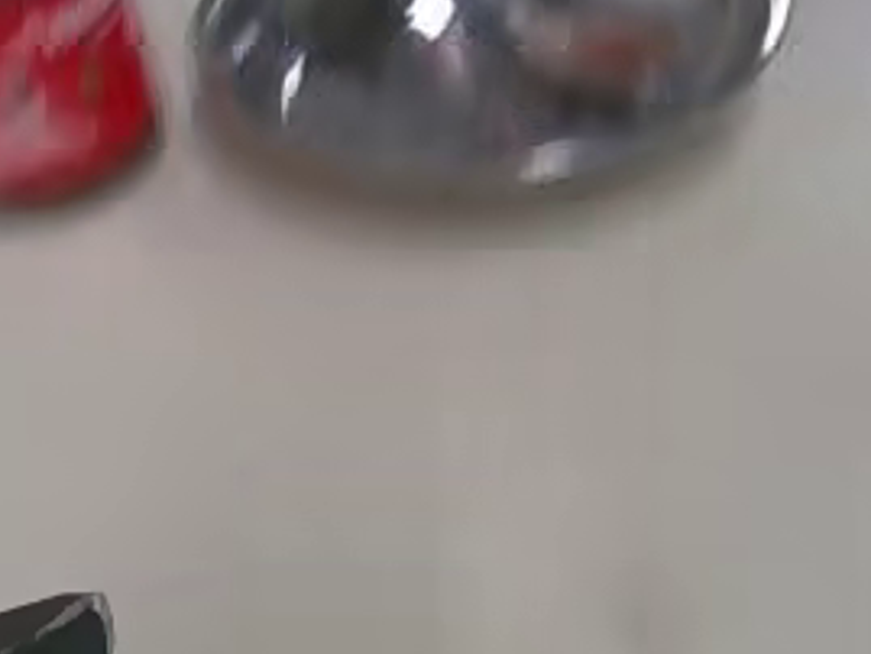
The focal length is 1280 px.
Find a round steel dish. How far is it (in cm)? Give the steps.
Location: (435, 108)
Opposite edges: (195, 29), (785, 29)
Size in pixels = 785 - 195 = 590 px
Real size ≈ 14.0 cm
Depth = focal length × real size / size in pixels = 1280 × 14.0 / 590 = 30.4 cm
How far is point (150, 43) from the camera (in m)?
0.343
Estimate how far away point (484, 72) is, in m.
0.318
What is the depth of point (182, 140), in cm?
31.7
